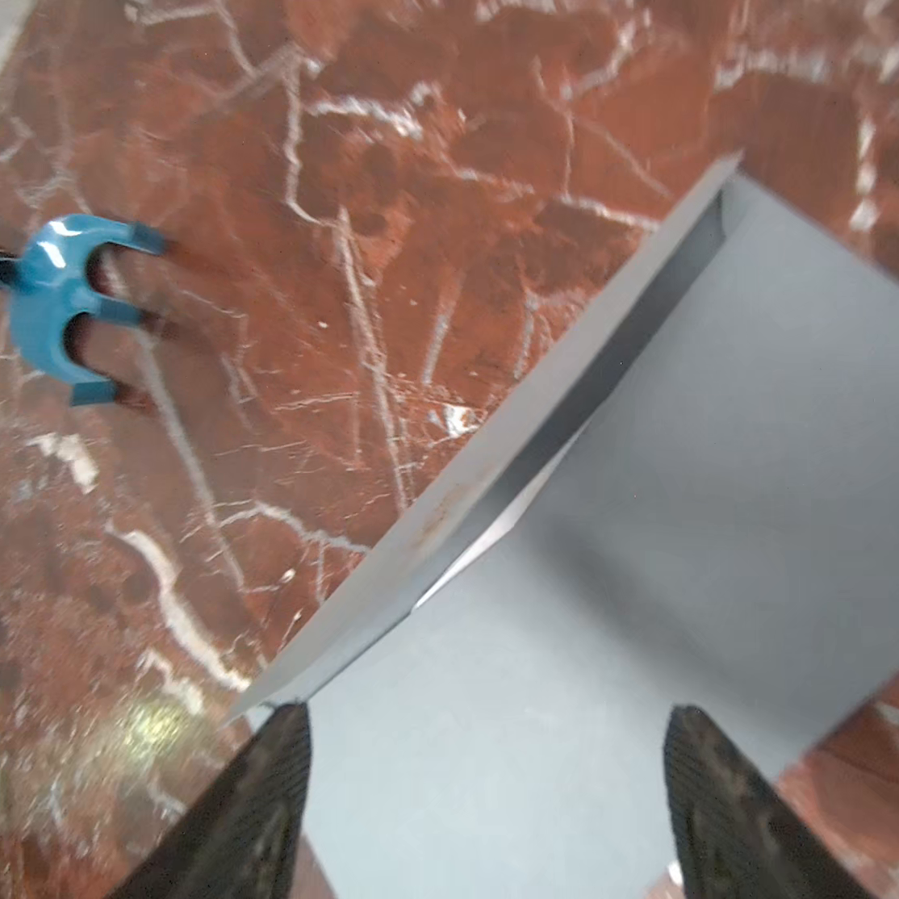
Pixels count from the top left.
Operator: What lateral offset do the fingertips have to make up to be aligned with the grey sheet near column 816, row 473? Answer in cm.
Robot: Centering the tool tip on the grey sheet near column 816, row 473 calls for a sideways translation of 8.0 centimeters right.
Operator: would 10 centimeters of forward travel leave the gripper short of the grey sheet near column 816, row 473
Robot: No
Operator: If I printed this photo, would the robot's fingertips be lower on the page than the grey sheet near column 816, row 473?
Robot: Yes.
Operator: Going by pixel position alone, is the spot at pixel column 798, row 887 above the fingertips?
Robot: No.
